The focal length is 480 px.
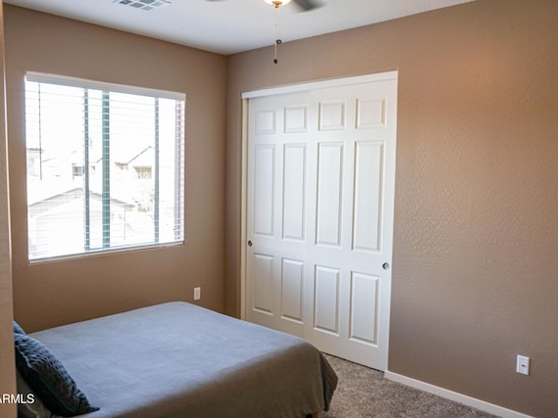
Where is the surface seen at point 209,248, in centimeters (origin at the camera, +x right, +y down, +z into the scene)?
(-67, 37, 462)

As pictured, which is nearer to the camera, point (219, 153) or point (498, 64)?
point (498, 64)

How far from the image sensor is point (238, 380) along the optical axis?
2460 millimetres

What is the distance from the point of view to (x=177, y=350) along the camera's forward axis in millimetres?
2762

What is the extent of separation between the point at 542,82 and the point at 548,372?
1700 mm

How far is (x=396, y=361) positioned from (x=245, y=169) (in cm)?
216

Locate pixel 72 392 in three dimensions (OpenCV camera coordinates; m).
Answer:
(-0.88, 0.78, 2.04)

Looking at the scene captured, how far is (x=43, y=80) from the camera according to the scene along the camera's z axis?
3.37 m

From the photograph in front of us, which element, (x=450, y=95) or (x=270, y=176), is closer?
(x=450, y=95)

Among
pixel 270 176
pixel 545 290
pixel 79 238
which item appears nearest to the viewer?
pixel 545 290

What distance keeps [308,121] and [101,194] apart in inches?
69.9

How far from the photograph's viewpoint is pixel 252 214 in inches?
179

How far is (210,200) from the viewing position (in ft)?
15.0

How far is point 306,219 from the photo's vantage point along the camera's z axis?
13.5 feet

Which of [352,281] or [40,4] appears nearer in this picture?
[40,4]

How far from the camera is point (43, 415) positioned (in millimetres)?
1995

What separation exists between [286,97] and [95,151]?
1651 mm

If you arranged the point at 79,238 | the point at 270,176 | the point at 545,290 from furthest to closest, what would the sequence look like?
the point at 270,176 → the point at 79,238 → the point at 545,290

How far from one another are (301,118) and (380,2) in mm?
1266

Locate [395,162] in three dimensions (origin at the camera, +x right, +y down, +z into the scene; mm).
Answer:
(843, -340, 3493)

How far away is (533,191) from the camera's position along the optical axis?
2.86 meters

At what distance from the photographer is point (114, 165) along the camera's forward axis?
3.85 meters

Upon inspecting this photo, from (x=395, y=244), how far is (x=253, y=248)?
154 centimetres
